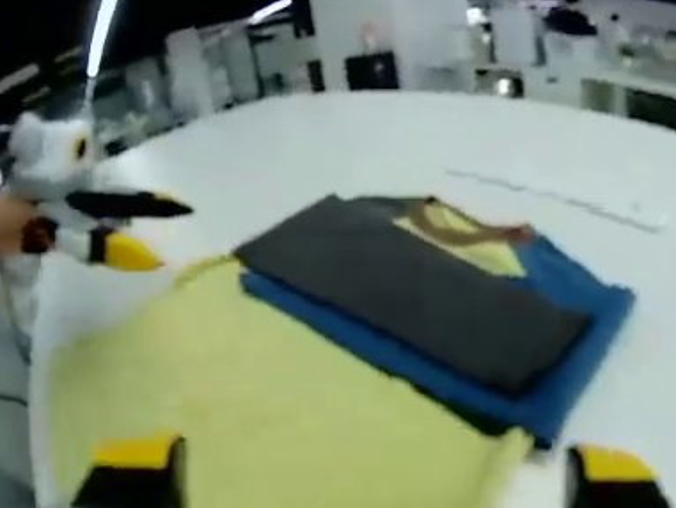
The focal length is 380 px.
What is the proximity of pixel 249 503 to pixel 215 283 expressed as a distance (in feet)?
0.724

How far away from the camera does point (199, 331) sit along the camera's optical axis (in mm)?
286

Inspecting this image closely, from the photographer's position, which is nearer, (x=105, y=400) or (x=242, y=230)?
(x=105, y=400)

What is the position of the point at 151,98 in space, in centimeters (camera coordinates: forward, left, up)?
(470.6, 279.6, 231.7)

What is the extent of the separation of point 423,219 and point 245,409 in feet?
0.816

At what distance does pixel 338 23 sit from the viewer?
277.1 centimetres

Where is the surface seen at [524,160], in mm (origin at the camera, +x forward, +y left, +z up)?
(491, -273, 142)

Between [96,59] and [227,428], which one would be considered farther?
[96,59]

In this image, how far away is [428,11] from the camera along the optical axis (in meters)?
2.516

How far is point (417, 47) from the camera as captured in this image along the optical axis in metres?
2.569

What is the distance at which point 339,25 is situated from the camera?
9.095ft

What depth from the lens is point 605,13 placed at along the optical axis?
12.269 ft

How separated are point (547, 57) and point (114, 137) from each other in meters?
5.291

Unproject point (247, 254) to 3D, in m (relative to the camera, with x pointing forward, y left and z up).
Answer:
(0.364, 0.090, -0.001)

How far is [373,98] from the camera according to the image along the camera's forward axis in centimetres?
119.6

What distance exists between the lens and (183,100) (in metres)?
4.955

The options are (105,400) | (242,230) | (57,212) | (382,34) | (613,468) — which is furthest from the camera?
(382,34)

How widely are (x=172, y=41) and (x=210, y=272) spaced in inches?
227.73

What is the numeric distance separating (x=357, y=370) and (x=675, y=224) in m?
0.381

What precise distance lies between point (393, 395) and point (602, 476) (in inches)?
5.66

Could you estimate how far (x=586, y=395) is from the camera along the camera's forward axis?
0.553 feet

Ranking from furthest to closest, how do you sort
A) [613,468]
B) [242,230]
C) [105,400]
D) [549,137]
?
[549,137], [242,230], [105,400], [613,468]

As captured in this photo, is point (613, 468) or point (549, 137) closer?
point (613, 468)
